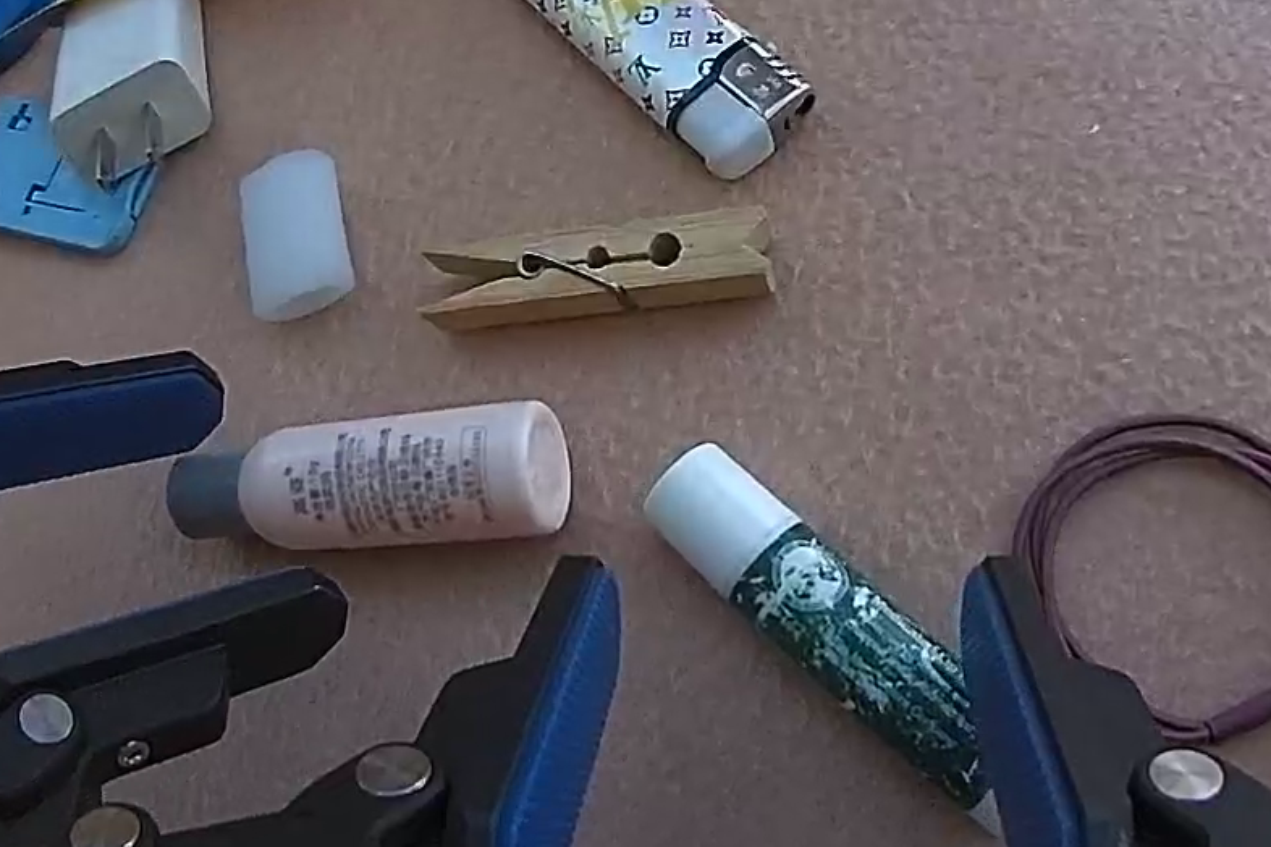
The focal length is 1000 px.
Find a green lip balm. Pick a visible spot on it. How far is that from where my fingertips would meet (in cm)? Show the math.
Where the fingertips would meet: at (795, 601), depth ≈ 12.9 cm
Green lip balm: at (722, 521), depth ≈ 13.4 cm
Forward = object depth - fingertip depth = 13.4 - 12.9 = 0.5 cm
Right of the fingertips ≈ -1.0 cm
Down from the fingertips ≈ -1.0 cm
Straight-line distance = √(forward² + right² + down²) = √(0.5² + (-1.0)² + (-1.0)²) = 1.5 cm
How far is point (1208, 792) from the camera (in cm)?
7.2
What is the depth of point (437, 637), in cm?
14.7
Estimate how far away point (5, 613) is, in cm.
15.7
